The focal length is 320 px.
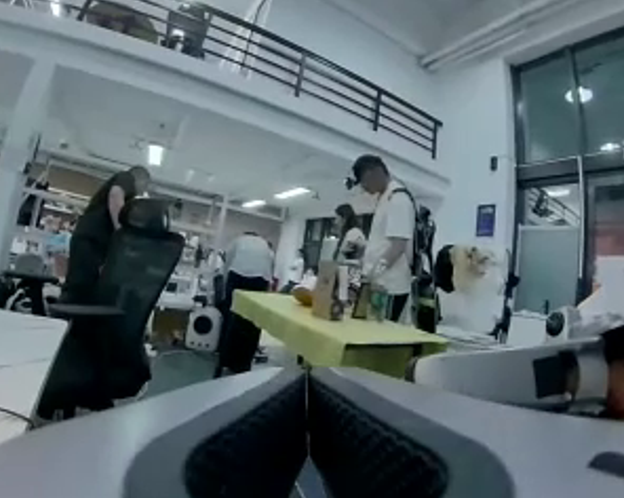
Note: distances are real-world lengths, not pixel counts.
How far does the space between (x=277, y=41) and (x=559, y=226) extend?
421.3 centimetres

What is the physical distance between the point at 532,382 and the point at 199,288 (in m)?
3.52

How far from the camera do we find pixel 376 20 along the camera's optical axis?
4194mm

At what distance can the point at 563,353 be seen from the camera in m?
0.14

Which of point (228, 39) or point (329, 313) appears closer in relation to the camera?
point (329, 313)

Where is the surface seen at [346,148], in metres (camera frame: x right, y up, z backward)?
(0.437, 1.239, -3.818)

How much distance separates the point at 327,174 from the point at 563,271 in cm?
358.5

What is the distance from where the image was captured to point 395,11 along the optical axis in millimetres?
4323

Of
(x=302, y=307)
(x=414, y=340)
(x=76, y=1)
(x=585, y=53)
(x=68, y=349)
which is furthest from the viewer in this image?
(x=585, y=53)

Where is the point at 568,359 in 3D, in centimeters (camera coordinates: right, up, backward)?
(13.0, -5.9, -13.6)

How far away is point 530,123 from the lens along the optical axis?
3916mm

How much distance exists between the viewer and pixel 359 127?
12.407ft

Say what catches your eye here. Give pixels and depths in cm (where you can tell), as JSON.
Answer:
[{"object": "yellow table", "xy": [329, 330], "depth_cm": 126.2}, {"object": "black office chair", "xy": [112, 307]}]

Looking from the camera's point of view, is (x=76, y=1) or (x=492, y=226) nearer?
(x=76, y=1)

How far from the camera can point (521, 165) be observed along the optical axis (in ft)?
12.90

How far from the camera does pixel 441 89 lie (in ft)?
16.30

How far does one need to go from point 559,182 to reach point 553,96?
4.293ft

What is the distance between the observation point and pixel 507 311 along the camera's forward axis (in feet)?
11.62
